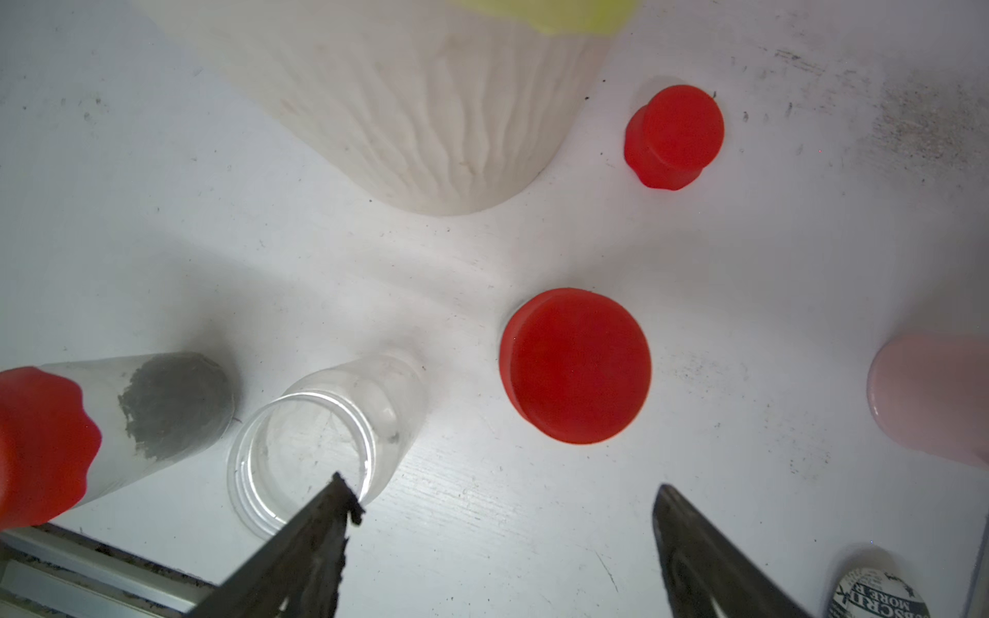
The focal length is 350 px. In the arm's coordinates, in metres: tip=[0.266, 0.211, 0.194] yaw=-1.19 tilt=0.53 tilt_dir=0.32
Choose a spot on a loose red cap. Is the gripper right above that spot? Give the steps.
Loose red cap: at (674, 137)
Where the gripper would land: (491, 389)
Offset right in the image: about 0.136 m
Offset up in the image: about 0.183 m
Image right, in the arm's axes = (cos(yaw), sin(yaw)) = (cos(-1.19), sin(-1.19)) = (0.372, -0.928)
Image up, in the arm's axes = (-sin(yaw), cos(yaw)) = (0.928, 0.372)
Move = offset right * image right + offset up * image up = 0.136 * (0.372, -0.928) + 0.183 * (0.928, 0.372) = (0.220, -0.058) m
Target = tip + move = (0.266, 0.211) + (0.220, -0.058) = (0.486, 0.153) m
Length of the move = sqrt(0.220^2 + (-0.058)^2) = 0.228 m
Lined up (within 0.02 m)? 0.228 >= 0.02, so no
